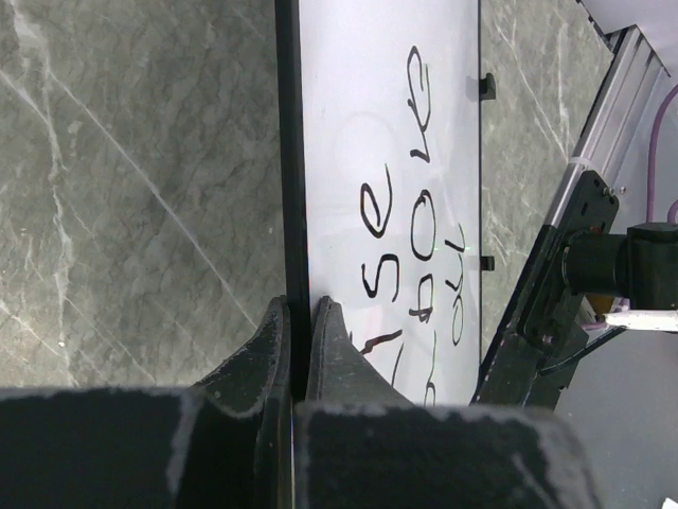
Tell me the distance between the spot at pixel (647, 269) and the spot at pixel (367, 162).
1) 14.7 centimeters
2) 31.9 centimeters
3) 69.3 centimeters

2

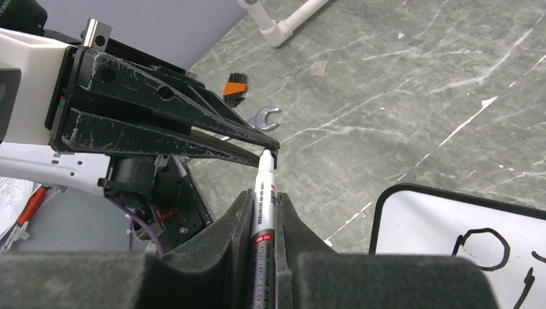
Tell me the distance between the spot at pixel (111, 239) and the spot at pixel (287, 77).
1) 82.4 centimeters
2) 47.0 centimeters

2

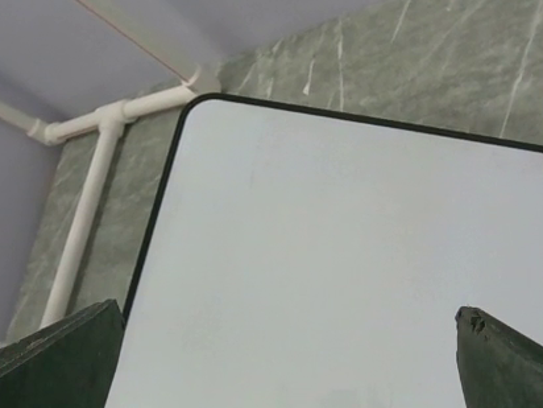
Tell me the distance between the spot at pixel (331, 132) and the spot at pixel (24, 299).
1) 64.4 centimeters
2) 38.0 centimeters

1

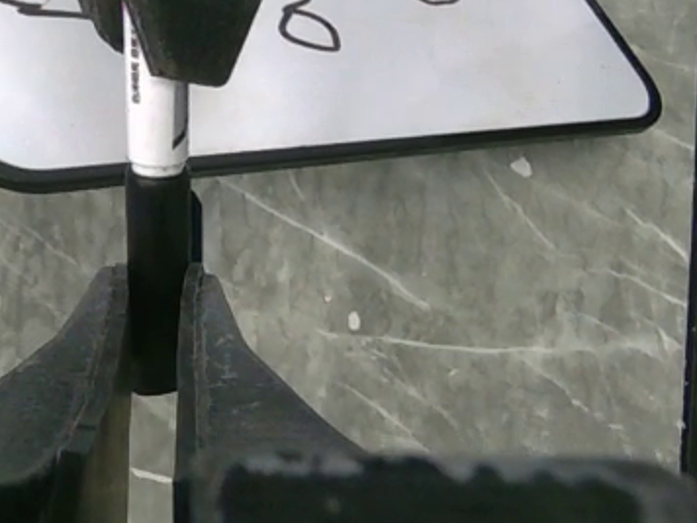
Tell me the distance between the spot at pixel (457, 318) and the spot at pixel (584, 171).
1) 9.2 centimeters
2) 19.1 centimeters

1

